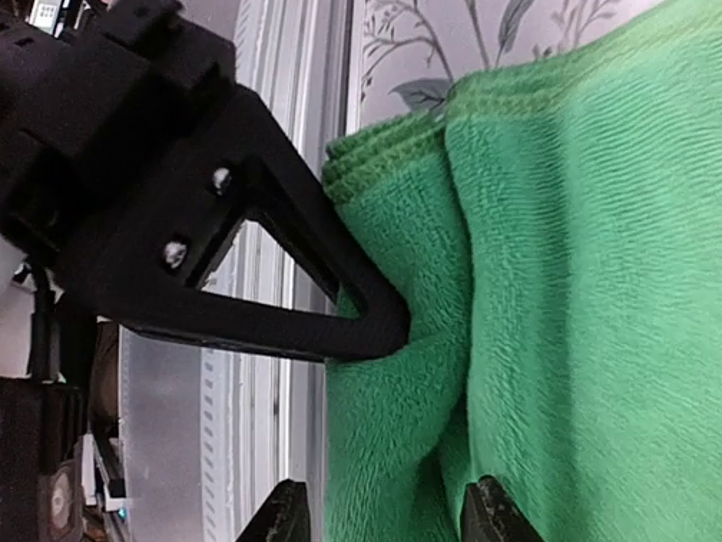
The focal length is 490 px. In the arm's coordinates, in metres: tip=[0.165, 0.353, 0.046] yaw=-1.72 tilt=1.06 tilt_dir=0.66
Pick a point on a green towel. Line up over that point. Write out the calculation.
Green towel: at (603, 238)
Where the gripper would land: (474, 474)
Gap right in the picture ≈ 0.032 m
Gap up in the picture ≈ 0.053 m
Picture right, in the arm's axes = (cos(yaw), sin(yaw)) = (cos(-1.72), sin(-1.72)) = (-0.149, -0.989)
Picture up, in the arm's axes = (-sin(yaw), cos(yaw)) = (0.989, -0.149)
Move = gap right × picture right + gap up × picture up = 0.032 × (-0.149, -0.989) + 0.053 × (0.989, -0.149) = (0.048, -0.040) m
Target = tip + move = (0.165, 0.353) + (0.048, -0.040) = (0.213, 0.313) m
Distance to move = √(0.048² + (-0.040)²) = 0.062 m
Lined up before moving (within 0.02 m)? 0.062 ≥ 0.02, so no
